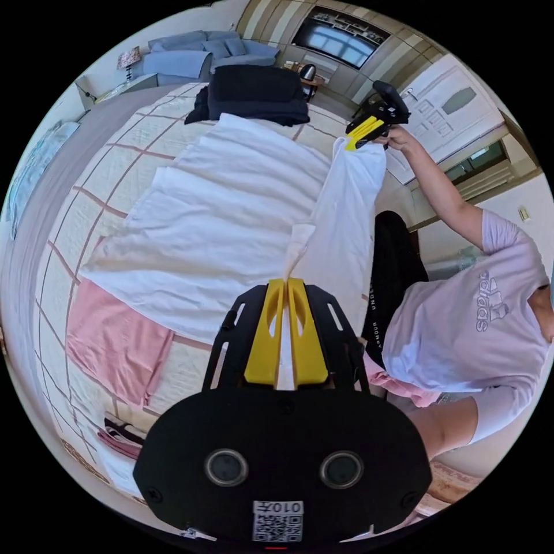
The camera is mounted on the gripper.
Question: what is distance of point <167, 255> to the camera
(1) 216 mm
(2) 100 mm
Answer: (1) 216 mm

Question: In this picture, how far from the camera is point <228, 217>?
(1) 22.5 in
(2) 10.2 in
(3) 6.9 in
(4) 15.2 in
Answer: (2) 10.2 in

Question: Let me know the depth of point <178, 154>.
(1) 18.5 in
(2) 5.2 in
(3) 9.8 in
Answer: (3) 9.8 in

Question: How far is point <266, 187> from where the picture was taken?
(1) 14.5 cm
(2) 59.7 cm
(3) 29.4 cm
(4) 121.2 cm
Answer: (3) 29.4 cm

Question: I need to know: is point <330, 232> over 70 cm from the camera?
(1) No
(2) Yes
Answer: (1) No

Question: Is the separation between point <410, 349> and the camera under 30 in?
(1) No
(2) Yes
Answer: (2) Yes

